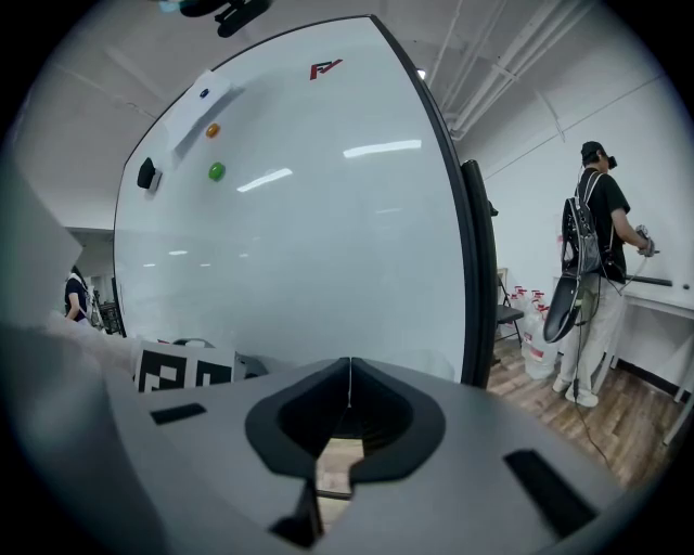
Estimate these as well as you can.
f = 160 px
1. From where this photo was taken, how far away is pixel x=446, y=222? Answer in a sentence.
From the lens, pixel x=446, y=222 is about 17.0 cm away.
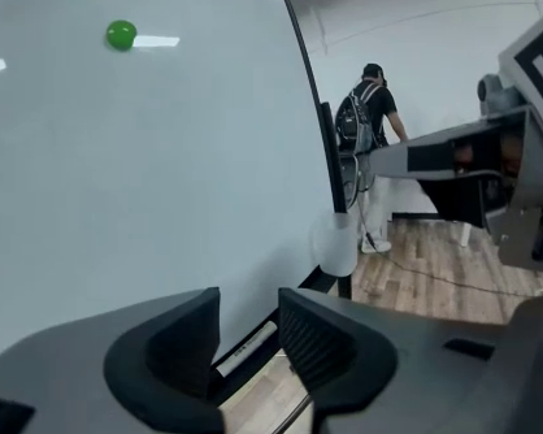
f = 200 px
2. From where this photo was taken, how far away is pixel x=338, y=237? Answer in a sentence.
From the lens, pixel x=338, y=237 is about 34.6 cm away.
